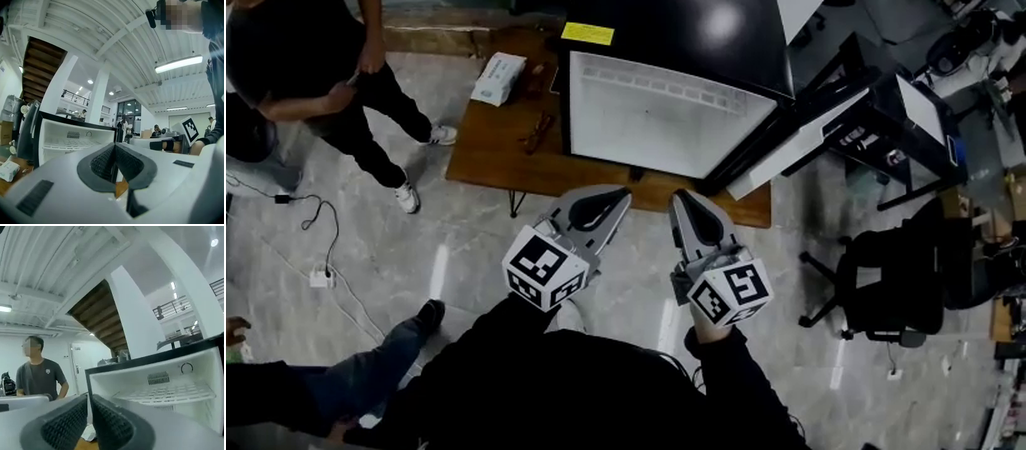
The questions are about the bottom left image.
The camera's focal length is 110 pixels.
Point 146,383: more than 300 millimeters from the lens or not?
Yes

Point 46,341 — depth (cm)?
309.3 centimeters

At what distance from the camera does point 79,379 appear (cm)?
367.4 centimeters

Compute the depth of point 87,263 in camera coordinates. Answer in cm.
161.9 centimeters

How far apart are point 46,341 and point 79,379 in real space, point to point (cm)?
187.8 centimeters

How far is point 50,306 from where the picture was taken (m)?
2.282 meters

